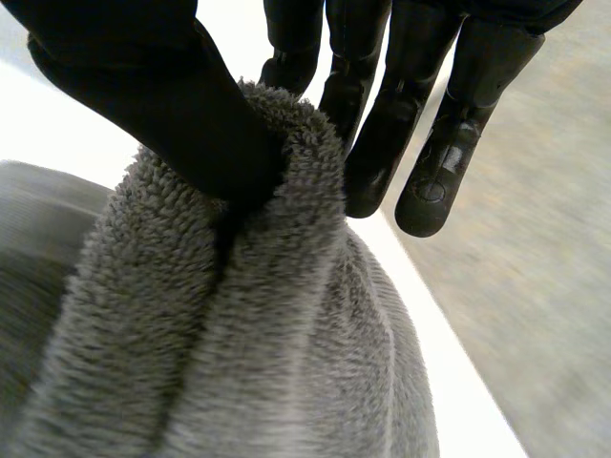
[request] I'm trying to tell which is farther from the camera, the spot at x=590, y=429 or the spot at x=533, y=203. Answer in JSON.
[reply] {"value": "spot at x=533, y=203"}
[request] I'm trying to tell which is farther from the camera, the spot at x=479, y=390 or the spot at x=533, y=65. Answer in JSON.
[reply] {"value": "spot at x=533, y=65"}
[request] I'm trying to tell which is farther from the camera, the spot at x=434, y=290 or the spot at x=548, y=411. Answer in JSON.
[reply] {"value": "spot at x=434, y=290"}
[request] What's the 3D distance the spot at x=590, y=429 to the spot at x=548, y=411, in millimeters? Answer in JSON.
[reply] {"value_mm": 47}
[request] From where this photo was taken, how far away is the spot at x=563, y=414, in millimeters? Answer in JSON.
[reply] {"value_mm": 514}
